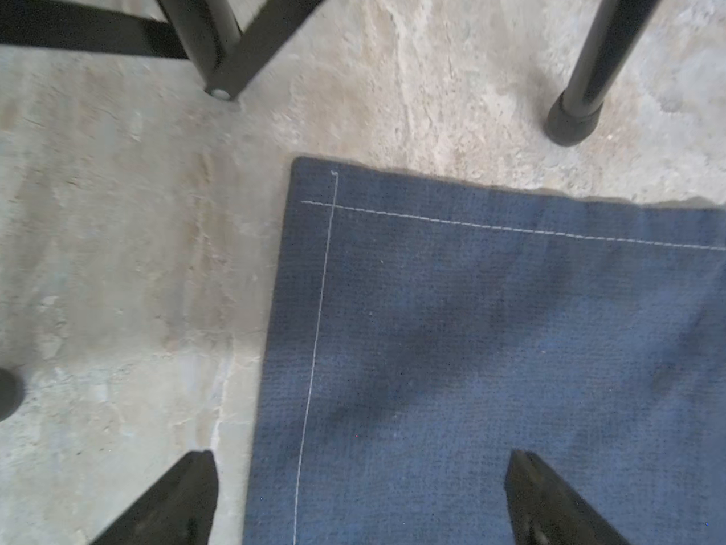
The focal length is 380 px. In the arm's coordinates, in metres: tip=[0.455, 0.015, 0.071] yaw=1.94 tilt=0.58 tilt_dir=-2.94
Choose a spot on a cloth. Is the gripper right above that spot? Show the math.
Cloth: pixel (572, 363)
Spot straight below the gripper: (353, 393)
Offset right in the image ≈ 0.091 m
Offset up in the image ≈ 0.008 m
Image right, in the arm's axes = (cos(yaw), sin(yaw)) = (cos(1.94), sin(1.94)) = (-0.361, 0.933)
Image up, in the arm's axes = (-sin(yaw), cos(yaw)) = (-0.933, -0.361)
Move = offset right * image right + offset up * image up = 0.091 * (-0.361, 0.933) + 0.008 * (-0.933, -0.361) = (-0.040, 0.082) m
Target = tip + move = (0.455, 0.015) + (-0.040, 0.082) = (0.415, 0.097) m
Distance to move = sqrt((-0.040)^2 + 0.082^2) = 0.091 m
Lined up (within 0.02 m)? 0.091 >= 0.02, so no
